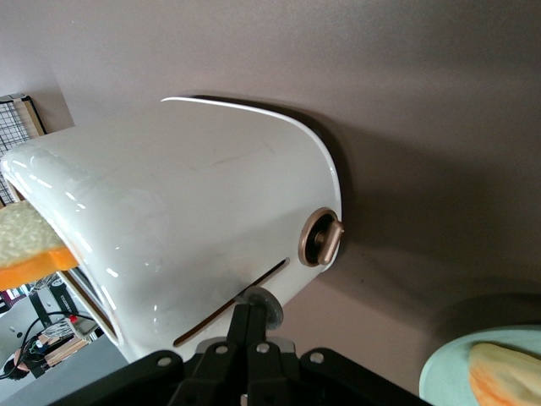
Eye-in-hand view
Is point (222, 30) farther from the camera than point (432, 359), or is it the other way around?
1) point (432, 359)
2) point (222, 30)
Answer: 2
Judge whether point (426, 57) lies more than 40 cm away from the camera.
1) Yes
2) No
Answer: 2
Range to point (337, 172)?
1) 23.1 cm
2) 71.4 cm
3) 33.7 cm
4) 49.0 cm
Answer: 1
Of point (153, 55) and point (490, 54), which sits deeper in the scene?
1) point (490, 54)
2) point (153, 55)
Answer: 2
